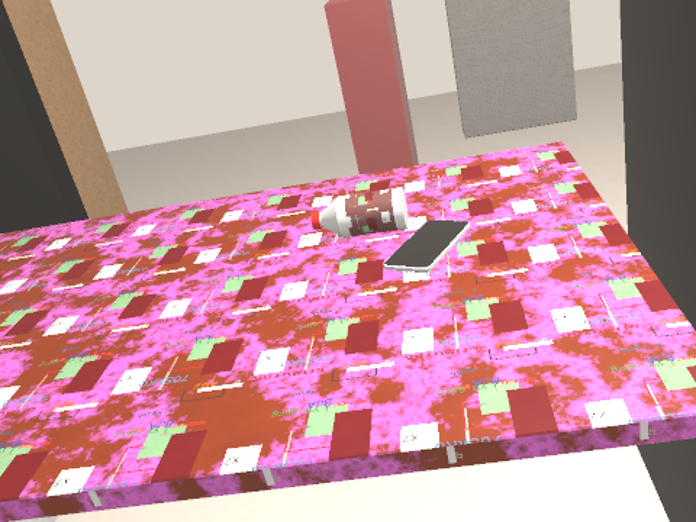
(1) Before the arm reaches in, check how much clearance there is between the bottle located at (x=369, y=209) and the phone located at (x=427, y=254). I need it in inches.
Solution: 0.8 in
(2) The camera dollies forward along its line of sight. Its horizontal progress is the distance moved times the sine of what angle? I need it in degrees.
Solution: 66°
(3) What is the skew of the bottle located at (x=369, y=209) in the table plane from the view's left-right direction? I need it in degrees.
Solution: 7°
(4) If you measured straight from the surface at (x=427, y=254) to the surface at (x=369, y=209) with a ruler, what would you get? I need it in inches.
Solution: 5.5 in
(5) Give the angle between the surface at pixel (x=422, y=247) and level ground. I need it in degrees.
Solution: 0°
